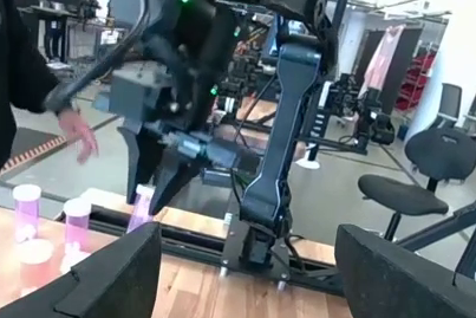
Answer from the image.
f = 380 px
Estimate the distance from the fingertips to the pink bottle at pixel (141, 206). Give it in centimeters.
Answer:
32.4cm
